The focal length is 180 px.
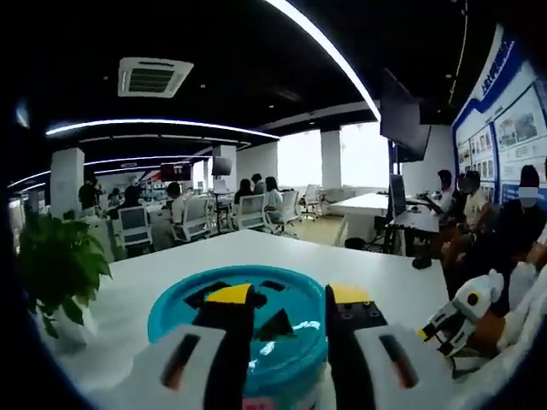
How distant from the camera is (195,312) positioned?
154 millimetres

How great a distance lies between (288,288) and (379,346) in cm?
17.3

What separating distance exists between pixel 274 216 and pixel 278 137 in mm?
3666

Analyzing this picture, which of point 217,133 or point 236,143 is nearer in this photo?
point 217,133

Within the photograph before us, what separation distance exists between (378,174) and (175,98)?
4838 mm

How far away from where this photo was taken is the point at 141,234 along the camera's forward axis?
6.088 ft

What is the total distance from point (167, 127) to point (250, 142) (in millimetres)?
2985

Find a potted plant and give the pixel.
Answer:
(55, 268)

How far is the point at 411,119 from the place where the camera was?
0.770 metres

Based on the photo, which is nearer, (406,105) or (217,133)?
(406,105)

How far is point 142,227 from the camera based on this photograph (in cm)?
186.4

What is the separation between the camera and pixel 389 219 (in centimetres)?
90.2

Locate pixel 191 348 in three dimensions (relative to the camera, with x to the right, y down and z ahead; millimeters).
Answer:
(-34, 52, 43)

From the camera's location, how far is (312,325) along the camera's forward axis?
5.38 inches

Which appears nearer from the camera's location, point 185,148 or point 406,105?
point 406,105

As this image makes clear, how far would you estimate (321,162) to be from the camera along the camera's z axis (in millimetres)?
4960

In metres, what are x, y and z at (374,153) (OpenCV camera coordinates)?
(2.292, -1.392, 4.057)

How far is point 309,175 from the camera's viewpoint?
5.251 metres
